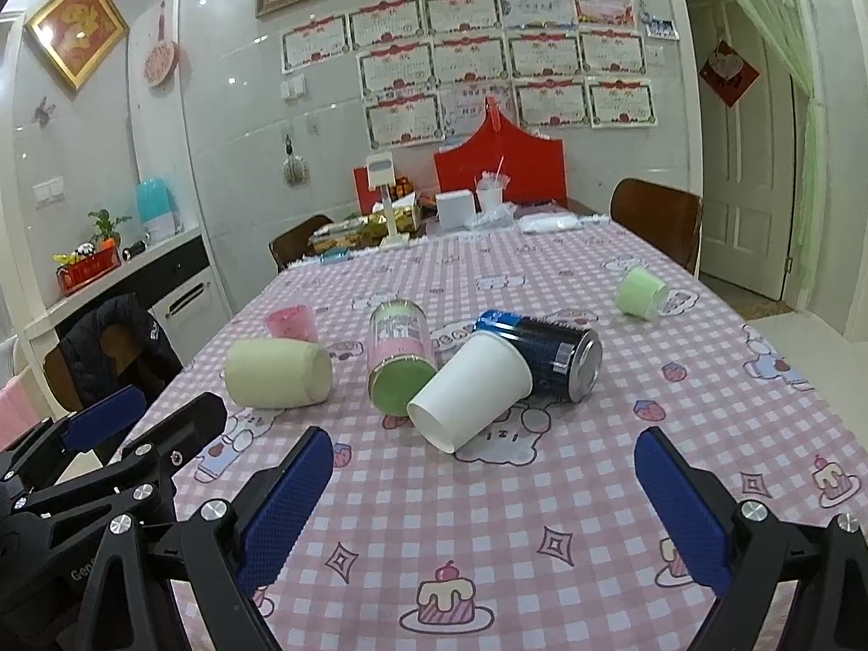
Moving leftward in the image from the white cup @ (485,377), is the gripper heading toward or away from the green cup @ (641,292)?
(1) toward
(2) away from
(2) away from

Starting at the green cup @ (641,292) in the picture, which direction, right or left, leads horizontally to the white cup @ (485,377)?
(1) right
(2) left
(2) left

